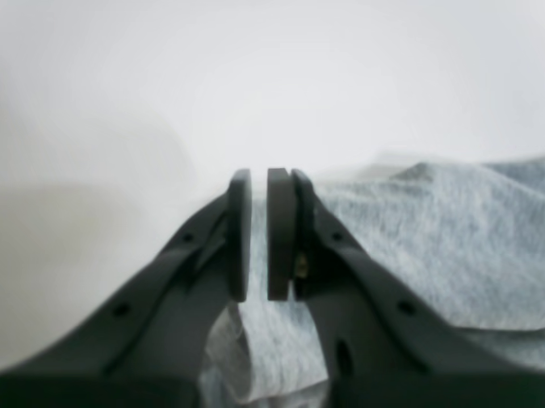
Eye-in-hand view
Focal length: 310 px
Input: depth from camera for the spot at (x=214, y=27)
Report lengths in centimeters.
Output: Close to 19.8 centimeters.
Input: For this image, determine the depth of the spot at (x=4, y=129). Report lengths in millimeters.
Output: About 183 millimeters from the camera.
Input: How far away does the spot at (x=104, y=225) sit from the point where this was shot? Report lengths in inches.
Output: It's 7.2 inches away.
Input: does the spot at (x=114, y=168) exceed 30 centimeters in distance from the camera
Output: no
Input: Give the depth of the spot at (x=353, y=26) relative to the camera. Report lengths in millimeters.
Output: Its depth is about 200 millimeters.
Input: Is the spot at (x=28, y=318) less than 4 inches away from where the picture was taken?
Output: no
